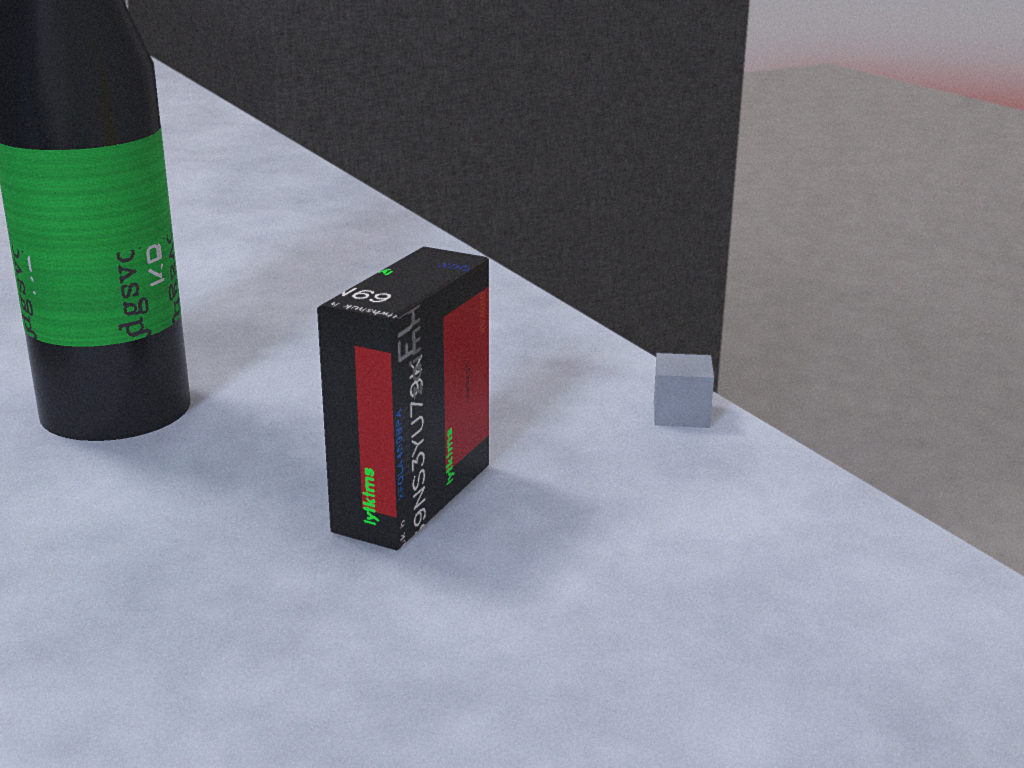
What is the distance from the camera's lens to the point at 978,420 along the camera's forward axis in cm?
255.9

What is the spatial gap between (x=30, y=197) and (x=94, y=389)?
7.6cm

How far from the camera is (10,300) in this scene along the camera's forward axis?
2.073ft

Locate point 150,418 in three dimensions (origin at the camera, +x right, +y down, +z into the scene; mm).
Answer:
(-142, 14, 499)

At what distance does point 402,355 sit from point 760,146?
438.5 centimetres

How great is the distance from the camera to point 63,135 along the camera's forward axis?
0.444 m

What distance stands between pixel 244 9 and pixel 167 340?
889mm

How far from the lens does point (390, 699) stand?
353mm

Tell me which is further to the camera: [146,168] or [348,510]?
[146,168]

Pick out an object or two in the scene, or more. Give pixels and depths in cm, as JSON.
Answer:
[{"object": "box", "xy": [405, 393], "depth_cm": 40.6}]

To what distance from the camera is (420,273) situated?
1.397 ft

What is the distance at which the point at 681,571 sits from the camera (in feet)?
1.356

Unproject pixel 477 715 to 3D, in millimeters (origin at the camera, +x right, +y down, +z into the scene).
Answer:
(-9, 91, 347)

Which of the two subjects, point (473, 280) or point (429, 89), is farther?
point (429, 89)

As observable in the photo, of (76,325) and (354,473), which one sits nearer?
(354,473)

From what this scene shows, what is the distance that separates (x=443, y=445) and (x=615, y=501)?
0.066m

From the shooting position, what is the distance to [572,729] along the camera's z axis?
34.2 centimetres

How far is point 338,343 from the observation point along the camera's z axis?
400 mm
